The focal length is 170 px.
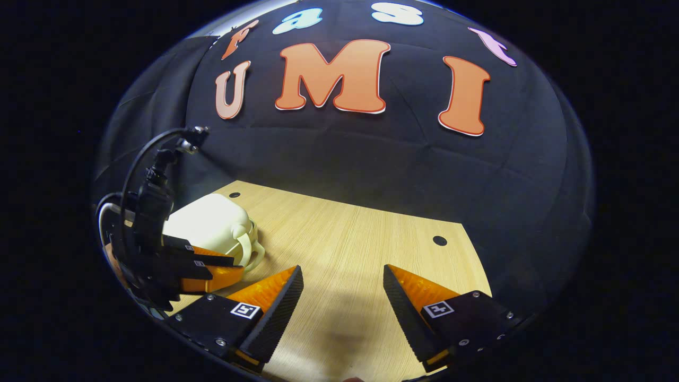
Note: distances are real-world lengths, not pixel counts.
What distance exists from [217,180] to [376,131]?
30.79 inches

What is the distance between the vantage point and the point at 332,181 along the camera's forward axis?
1.959 ft

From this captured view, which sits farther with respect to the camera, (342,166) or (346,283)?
(342,166)

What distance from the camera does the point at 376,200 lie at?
1.974 ft

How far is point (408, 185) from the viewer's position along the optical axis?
1.725 ft

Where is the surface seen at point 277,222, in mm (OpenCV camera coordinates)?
(-195, 54, 539)

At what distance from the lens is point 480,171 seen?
0.401 metres

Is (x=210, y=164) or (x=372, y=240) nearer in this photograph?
(x=372, y=240)

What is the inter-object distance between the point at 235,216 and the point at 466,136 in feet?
1.997

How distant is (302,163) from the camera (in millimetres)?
582

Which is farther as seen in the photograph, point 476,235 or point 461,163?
point 476,235

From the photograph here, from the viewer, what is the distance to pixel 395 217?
2.016 feet

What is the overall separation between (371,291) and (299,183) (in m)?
0.486

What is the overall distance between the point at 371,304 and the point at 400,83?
1.999ft

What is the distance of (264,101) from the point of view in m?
0.446

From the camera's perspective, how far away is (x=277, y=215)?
1.869 feet

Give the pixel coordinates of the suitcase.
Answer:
[209,225]

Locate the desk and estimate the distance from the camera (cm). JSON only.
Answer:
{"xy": [360, 239], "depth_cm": 50.7}

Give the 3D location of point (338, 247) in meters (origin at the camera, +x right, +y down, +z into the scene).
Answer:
(0.001, 0.124, 0.472)
